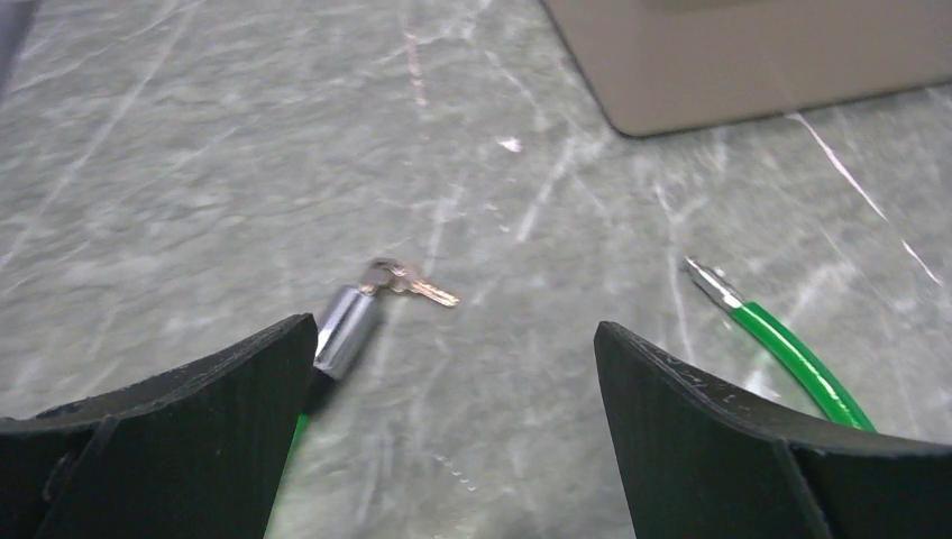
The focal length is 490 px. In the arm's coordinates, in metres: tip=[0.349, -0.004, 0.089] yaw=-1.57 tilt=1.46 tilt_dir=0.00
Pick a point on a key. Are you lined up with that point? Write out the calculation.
Key: pixel (408, 283)
Where the gripper would land if it went straight down: (468, 406)
Offset right in the picture ≈ -0.031 m
Offset up in the picture ≈ 0.061 m
Picture right, in the arm's axes = (cos(yaw), sin(yaw)) = (cos(-1.57), sin(-1.57)) = (0.001, -1.000)
Picture up, in the arm's axes = (-sin(yaw), cos(yaw)) = (1.000, 0.001)
Move = offset right × picture right + offset up × picture up = -0.031 × (0.001, -1.000) + 0.061 × (1.000, 0.001) = (0.061, 0.031) m
Goal = tip + move = (0.349, -0.004) + (0.061, 0.031) = (0.410, 0.027) m
Length of the move = √(0.061² + 0.031²) = 0.068 m
Lined up (within 0.02 m)? 0.068 ≥ 0.02, so no
